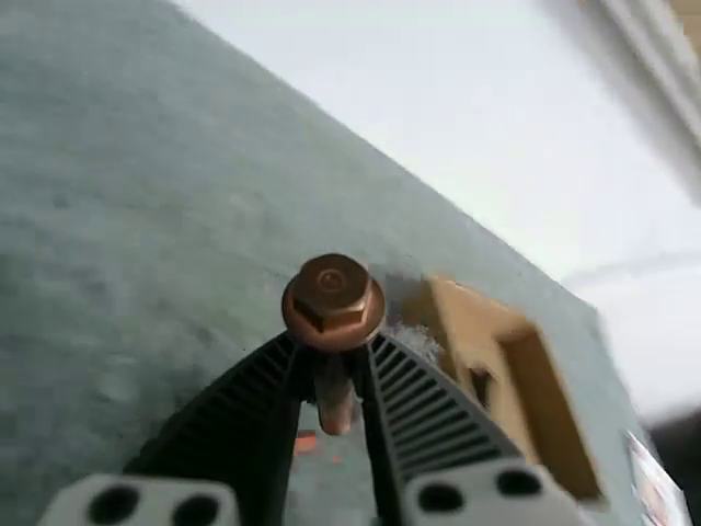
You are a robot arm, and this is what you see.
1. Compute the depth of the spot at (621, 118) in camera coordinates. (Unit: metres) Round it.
0.51 m
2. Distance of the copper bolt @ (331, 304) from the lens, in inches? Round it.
4 in
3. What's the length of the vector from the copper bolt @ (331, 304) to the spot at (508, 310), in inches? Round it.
14 in
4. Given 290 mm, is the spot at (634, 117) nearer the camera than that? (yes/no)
no
